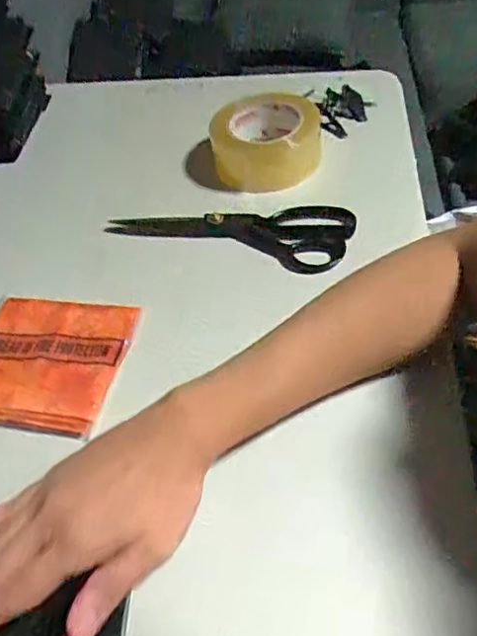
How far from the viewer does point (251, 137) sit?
25.60 inches

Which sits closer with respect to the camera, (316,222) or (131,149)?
(316,222)

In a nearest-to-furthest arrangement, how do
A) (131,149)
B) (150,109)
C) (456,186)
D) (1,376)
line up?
1. (1,376)
2. (150,109)
3. (131,149)
4. (456,186)

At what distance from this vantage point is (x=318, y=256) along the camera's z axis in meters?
0.52

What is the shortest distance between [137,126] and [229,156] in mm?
320

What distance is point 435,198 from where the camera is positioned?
4.070 ft

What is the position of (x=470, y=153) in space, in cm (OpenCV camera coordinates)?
(48.6, -34.4, 116.7)

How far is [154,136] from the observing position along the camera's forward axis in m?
0.86

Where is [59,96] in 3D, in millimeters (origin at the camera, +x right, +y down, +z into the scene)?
(-257, -320, 832)

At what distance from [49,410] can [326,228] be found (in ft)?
0.96

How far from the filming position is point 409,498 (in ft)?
1.35

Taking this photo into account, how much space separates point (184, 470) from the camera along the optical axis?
1.134ft

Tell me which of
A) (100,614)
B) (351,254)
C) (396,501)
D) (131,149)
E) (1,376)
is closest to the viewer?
(100,614)

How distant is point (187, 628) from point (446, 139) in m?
1.07

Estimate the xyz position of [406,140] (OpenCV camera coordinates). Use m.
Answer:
(0.188, -0.198, 0.626)

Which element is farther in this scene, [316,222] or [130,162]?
[130,162]

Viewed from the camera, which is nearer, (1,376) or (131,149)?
(1,376)

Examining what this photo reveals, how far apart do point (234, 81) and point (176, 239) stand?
0.29m

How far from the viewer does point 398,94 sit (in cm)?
68.8

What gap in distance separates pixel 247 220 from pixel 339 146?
15.7 centimetres

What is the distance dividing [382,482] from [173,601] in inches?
6.66

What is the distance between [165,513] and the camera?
0.33m

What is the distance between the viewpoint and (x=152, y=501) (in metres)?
0.33
